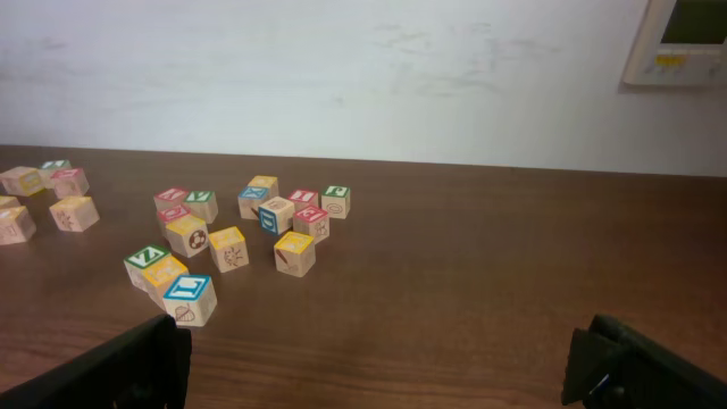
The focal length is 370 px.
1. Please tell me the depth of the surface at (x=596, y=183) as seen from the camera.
22.3 in, roughly.
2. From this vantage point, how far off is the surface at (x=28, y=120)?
About 25.4 in.
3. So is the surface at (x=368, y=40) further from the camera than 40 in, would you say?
no
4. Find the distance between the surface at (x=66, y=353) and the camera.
Estimated at 11.3 in.
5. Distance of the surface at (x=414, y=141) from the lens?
The depth is 24.0 in.
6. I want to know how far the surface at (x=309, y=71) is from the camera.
It's 22.3 in away.
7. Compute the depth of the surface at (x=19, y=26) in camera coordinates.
Close to 22.3 in.
